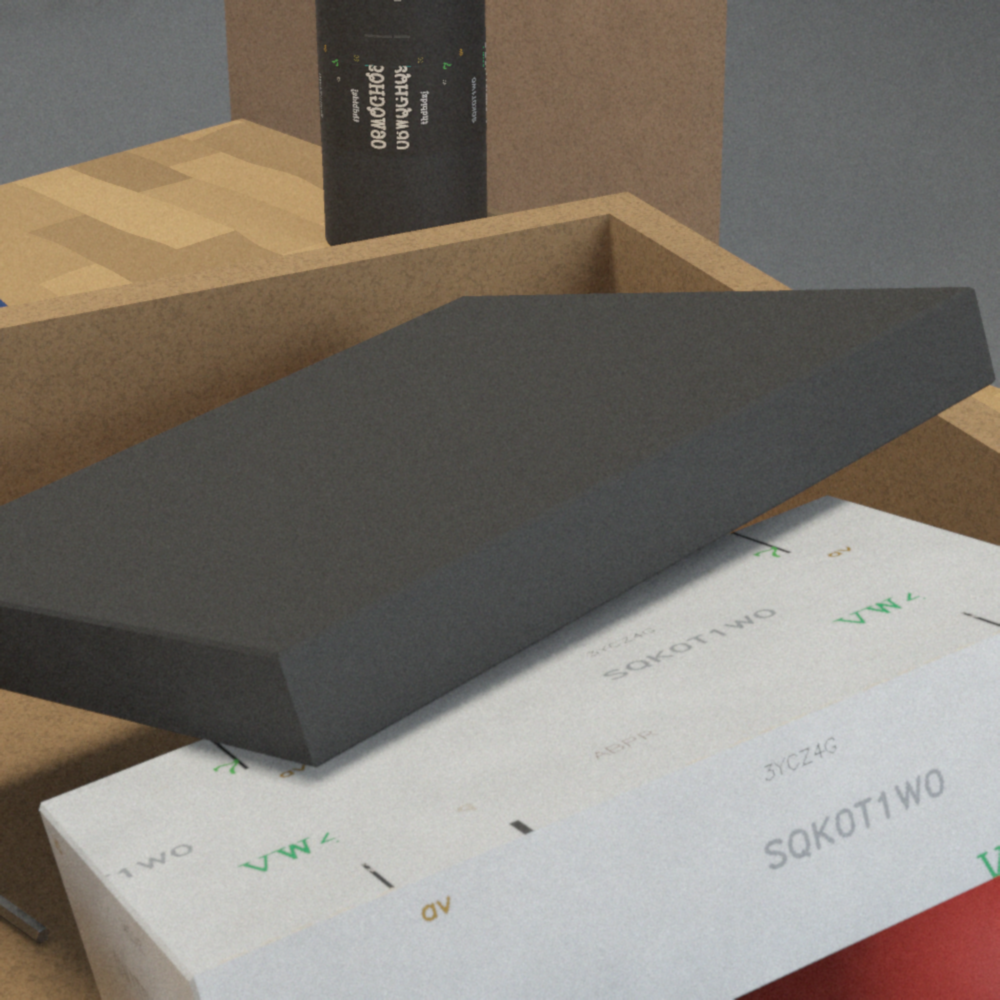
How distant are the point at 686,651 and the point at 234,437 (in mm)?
178

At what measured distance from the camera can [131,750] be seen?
1.962 feet

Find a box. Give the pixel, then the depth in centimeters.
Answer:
[449,499], 48.2 centimeters

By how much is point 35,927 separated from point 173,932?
0.530ft

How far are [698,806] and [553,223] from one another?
1.139 ft

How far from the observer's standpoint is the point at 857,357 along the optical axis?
50.3cm

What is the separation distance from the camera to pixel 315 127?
2.299m

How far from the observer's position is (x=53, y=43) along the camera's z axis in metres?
4.102

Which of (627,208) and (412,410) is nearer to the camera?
(412,410)

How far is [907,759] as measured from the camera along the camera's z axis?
40.6 centimetres

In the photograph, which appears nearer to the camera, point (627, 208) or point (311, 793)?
point (311, 793)

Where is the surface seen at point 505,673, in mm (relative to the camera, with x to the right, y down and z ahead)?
(1, 31, 450)

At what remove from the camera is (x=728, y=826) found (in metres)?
0.394

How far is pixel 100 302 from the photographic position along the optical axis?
663 millimetres

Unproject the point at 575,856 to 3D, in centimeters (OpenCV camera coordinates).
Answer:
(1.2, 5.5, 38.4)

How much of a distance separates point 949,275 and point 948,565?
275.6 cm

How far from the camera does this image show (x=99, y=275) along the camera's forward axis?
2.905ft

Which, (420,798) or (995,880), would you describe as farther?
(995,880)
